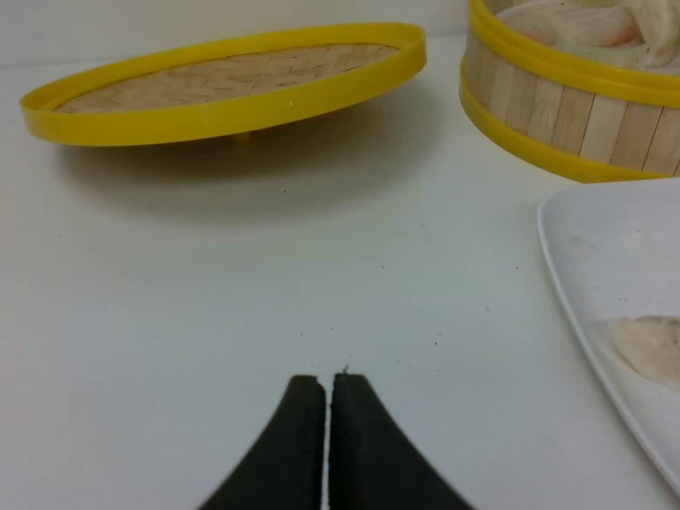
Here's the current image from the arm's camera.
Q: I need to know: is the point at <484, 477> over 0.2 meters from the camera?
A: yep
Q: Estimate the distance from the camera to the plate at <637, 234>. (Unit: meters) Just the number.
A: 0.360
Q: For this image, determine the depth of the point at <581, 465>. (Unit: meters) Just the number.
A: 0.258
